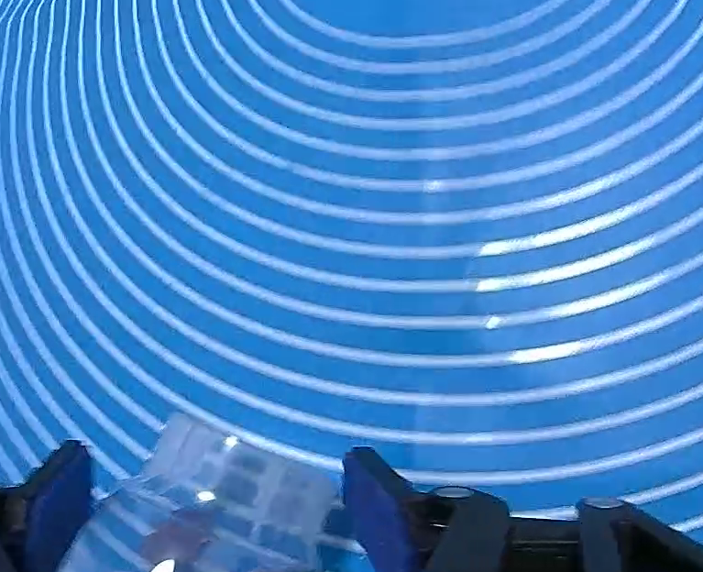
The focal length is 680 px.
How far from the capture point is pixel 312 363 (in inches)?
7.39

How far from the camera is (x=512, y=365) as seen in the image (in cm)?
16.9

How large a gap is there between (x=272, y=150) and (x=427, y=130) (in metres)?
0.05

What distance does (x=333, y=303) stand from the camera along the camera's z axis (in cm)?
19.1

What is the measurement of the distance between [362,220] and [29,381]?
5.06 inches

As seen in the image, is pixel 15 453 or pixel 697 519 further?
pixel 15 453

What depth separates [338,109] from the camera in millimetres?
209

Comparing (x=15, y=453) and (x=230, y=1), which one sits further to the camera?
(x=230, y=1)

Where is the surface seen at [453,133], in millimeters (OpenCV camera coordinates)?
(30, -43, 193)

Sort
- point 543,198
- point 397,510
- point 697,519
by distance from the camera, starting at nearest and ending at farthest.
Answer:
1. point 397,510
2. point 697,519
3. point 543,198

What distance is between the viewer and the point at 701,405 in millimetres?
150

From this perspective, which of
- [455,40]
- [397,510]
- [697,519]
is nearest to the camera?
[397,510]

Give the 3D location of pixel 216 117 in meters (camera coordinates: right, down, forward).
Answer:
(-0.045, -0.058, 0.225)

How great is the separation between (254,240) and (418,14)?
90mm

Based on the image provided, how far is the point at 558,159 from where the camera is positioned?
18.0cm

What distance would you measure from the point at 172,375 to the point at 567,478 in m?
0.12

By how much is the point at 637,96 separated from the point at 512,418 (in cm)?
9.5

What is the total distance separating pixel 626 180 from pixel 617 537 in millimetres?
112

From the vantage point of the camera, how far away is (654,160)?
0.558 feet

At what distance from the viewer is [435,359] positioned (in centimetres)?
17.6

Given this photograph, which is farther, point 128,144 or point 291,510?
point 128,144

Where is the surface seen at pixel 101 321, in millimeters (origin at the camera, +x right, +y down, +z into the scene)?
(-83, 12, 217)

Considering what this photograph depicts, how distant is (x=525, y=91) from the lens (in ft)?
0.62
